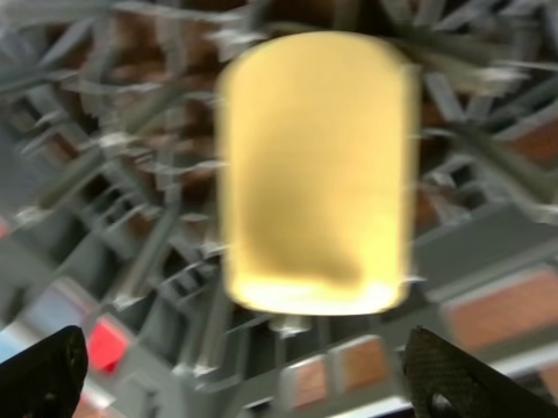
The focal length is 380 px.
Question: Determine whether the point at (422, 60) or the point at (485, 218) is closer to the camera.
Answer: the point at (422, 60)

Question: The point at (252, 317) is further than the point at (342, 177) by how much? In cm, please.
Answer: 15.0 cm

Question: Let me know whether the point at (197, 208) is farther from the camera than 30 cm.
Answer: no

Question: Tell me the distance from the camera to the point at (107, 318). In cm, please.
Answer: 20.8 cm

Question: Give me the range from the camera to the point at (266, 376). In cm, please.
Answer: 22.6 cm

